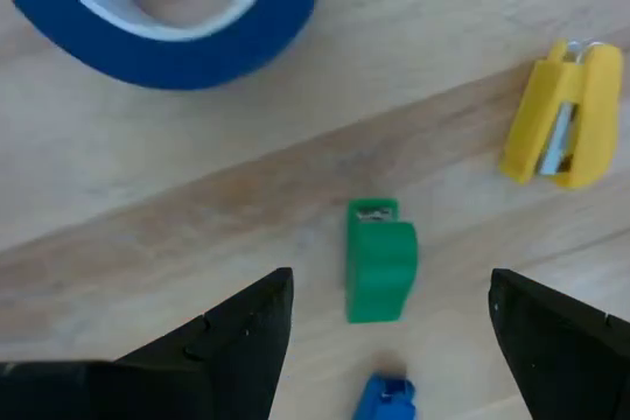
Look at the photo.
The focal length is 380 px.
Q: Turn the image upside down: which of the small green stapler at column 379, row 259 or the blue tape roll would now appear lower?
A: the blue tape roll
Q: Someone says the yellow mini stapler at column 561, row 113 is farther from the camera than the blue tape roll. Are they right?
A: yes
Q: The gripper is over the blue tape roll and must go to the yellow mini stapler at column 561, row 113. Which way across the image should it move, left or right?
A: right
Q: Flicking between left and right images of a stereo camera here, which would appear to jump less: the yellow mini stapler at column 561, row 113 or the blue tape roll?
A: the yellow mini stapler
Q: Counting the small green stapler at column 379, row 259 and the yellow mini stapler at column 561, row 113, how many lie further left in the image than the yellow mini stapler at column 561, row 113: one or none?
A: one
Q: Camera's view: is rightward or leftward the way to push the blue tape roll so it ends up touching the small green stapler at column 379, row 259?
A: rightward
